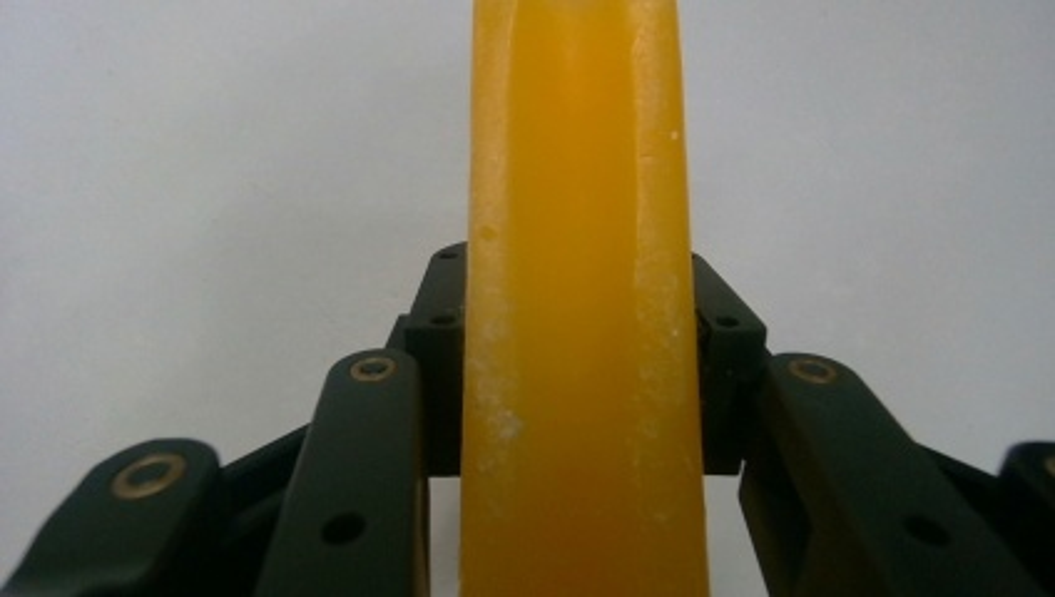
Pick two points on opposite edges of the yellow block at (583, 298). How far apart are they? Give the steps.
Physical size ~ 3.1 cm
Endpoints: (469, 298), (690, 298)
Size in pixels = 690 - 469 = 221 px
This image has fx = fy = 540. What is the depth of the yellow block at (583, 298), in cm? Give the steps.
Distance = focal length * physical size / size in pixels = 540 * 3.1 / 221 = 7.6 cm
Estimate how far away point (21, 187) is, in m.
0.16
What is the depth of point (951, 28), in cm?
20.5
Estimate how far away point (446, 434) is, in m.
0.08
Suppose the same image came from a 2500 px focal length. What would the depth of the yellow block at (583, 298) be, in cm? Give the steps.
Distance = focal length * physical size / size in pixels = 2500 * 3.1 / 221 = 35.1 cm
